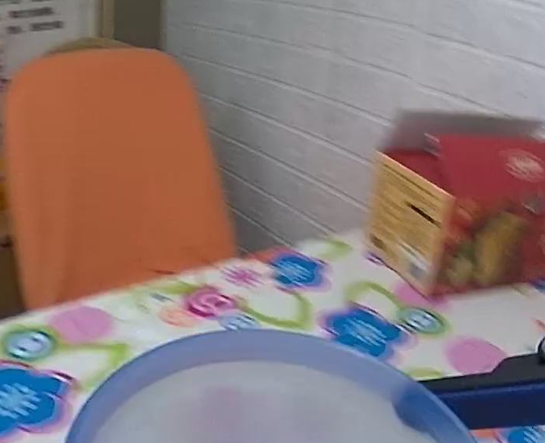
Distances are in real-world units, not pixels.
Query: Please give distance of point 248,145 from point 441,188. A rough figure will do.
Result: approx. 0.67 meters
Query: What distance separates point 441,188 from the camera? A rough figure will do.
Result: approx. 0.50 meters
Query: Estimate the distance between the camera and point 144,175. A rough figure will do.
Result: approx. 0.92 meters
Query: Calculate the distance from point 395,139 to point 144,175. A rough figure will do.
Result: approx. 0.48 meters
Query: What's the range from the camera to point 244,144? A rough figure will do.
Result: approx. 1.14 meters
